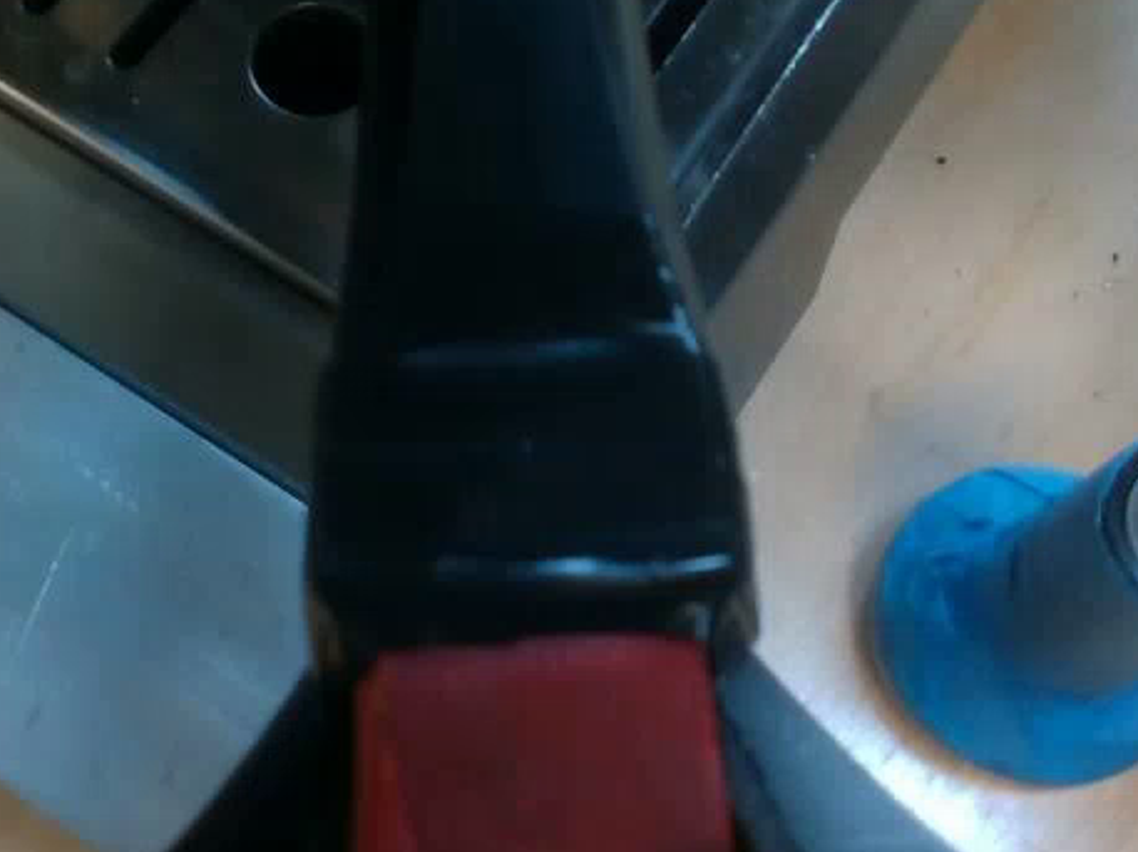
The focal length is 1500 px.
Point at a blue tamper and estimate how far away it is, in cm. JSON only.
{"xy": [1049, 604], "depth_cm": 20.5}
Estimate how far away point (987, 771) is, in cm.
23.9
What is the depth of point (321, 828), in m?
0.088
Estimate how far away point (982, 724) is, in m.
0.229
